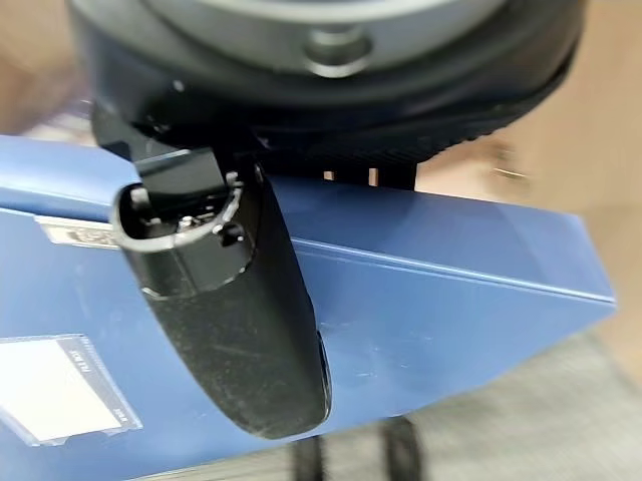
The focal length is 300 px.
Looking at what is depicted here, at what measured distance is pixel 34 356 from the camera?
0.13 metres

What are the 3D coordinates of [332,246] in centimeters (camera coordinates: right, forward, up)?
(0.4, 9.2, 0.1)

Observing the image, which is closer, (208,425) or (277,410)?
(277,410)

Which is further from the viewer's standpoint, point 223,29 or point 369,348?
point 369,348

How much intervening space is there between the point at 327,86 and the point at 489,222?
0.09 meters

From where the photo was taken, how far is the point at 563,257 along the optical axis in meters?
0.11

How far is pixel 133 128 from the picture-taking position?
5.4 cm

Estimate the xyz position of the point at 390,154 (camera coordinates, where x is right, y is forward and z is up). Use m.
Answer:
(0.015, 0.065, 0.021)

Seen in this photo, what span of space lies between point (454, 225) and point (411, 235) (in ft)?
0.06

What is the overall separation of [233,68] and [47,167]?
0.262 ft

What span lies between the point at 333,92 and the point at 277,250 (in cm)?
3.3

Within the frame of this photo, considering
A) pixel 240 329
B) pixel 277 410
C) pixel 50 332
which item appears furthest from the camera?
pixel 50 332

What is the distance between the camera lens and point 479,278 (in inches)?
3.89

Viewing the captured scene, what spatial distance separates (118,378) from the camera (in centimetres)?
14.6

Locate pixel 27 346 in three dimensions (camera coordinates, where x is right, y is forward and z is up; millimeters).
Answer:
(-125, 129, -41)

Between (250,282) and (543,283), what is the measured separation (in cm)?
9.9

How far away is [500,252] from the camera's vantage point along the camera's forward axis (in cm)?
10.4

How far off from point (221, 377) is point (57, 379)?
125 mm

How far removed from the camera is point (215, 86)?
46 millimetres

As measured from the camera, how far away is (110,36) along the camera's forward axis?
0.04 m

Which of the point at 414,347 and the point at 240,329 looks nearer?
the point at 240,329

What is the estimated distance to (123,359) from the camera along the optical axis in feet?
0.44

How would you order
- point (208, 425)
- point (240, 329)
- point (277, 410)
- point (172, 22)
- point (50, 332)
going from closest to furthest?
1. point (172, 22)
2. point (240, 329)
3. point (277, 410)
4. point (50, 332)
5. point (208, 425)
